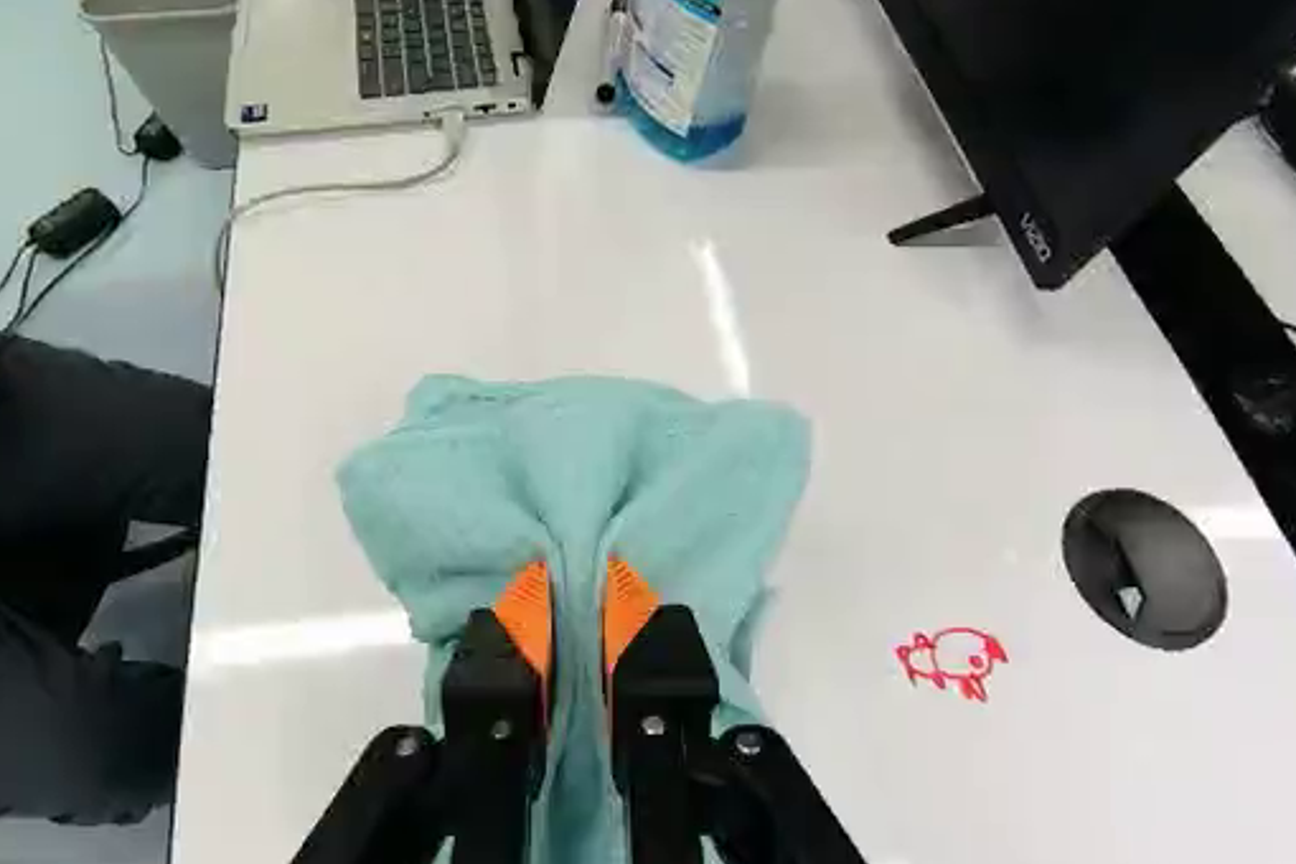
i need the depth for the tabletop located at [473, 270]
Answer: 39.4 cm
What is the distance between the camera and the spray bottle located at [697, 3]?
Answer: 35.3 cm
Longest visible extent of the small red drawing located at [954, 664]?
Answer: 4.7 cm
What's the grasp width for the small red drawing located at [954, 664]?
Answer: 3.3 cm
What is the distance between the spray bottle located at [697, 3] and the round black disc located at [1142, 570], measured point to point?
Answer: 40.4 cm
